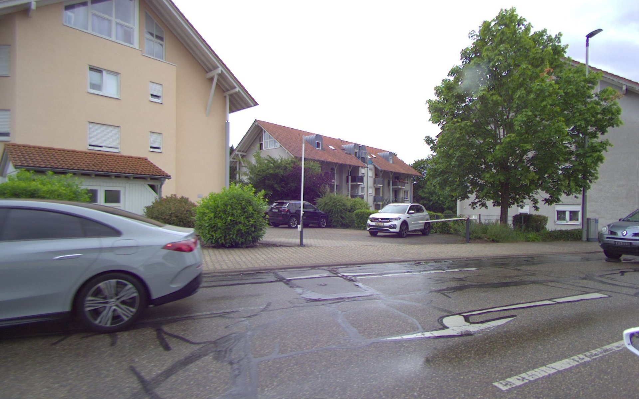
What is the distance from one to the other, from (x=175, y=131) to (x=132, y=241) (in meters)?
18.9

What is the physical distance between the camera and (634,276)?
7.00m

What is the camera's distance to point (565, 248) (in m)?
11.4

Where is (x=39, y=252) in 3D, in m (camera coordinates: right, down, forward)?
(-2.92, 0.50, 3.39)

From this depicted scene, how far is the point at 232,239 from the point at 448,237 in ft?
36.9

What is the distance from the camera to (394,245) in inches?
422

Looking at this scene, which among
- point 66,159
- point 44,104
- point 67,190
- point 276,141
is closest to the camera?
point 67,190

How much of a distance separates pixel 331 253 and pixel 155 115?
15.4 m

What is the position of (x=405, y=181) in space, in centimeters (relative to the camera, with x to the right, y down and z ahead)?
(1556, -361, 6102)

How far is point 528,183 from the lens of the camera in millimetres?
13606

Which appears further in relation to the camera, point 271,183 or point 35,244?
point 271,183

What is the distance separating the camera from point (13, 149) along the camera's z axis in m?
11.5

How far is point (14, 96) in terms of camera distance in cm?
1450

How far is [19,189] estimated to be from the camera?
26.3 ft

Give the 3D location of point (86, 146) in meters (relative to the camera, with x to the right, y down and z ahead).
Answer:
(-11.88, -2.70, 16.50)

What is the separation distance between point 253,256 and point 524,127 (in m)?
11.9

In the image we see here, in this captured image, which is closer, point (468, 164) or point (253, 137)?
point (468, 164)

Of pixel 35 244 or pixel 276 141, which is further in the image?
pixel 276 141

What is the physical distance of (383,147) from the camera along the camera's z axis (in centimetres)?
6617

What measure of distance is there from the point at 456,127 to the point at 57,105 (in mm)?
18373

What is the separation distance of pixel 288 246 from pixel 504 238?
935 cm

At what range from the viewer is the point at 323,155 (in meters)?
42.1

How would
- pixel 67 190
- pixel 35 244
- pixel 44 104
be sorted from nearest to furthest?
pixel 35 244, pixel 67 190, pixel 44 104
